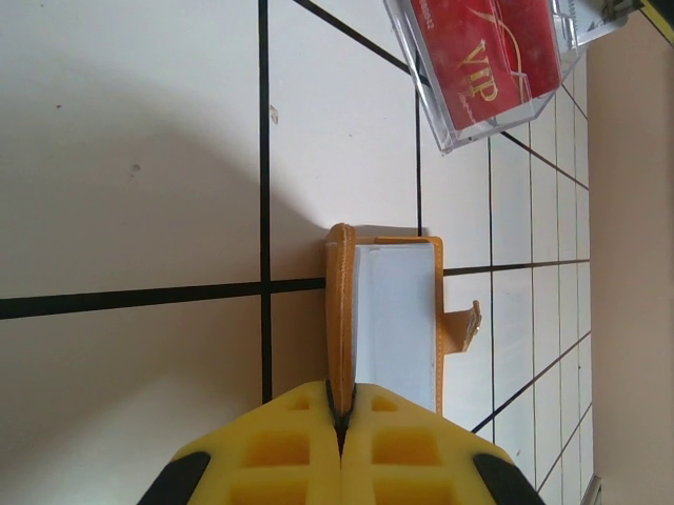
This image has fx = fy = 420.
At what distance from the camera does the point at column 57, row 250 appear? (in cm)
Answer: 9
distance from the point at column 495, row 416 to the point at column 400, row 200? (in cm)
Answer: 18
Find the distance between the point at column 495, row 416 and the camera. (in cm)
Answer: 29
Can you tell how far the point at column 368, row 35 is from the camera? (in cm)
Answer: 18
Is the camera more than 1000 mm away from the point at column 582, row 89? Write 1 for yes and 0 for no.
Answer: 0
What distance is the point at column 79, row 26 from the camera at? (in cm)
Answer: 9
